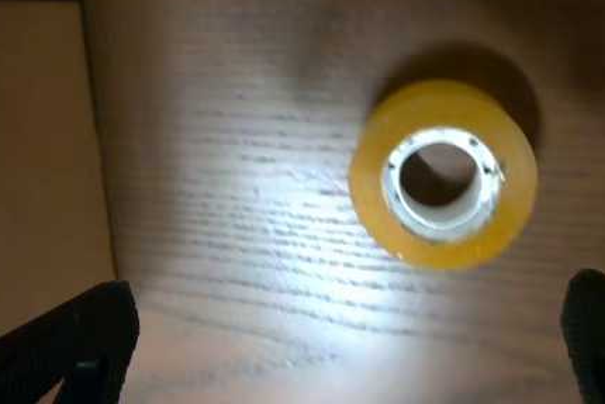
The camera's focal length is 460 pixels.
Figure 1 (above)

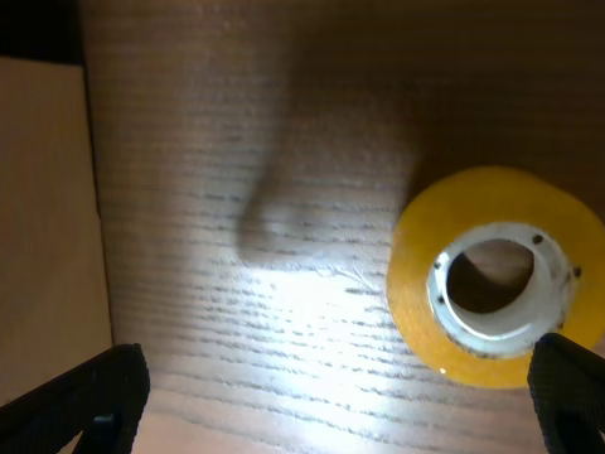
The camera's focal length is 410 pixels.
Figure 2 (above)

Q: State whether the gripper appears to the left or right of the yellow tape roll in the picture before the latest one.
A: Left.
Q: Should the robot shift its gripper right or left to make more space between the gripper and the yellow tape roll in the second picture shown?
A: Left.
